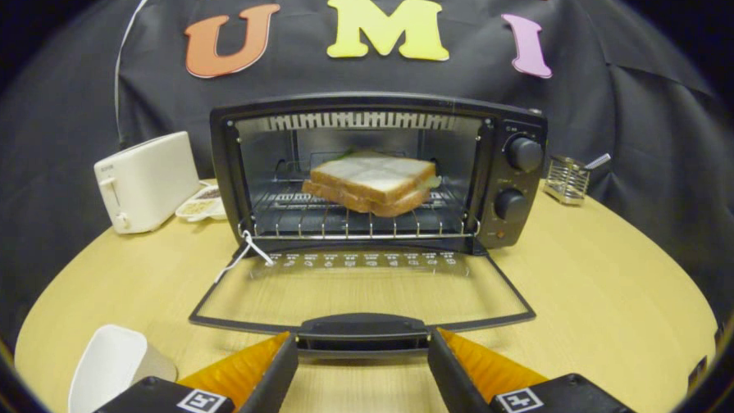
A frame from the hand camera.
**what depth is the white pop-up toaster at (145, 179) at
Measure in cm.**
31.4

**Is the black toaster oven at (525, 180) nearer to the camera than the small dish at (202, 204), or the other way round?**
black toaster oven

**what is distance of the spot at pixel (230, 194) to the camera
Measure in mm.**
245

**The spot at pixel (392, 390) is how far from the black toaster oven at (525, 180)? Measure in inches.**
9.8

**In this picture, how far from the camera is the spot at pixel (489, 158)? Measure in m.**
0.235

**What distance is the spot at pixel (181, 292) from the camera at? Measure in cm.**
22.0

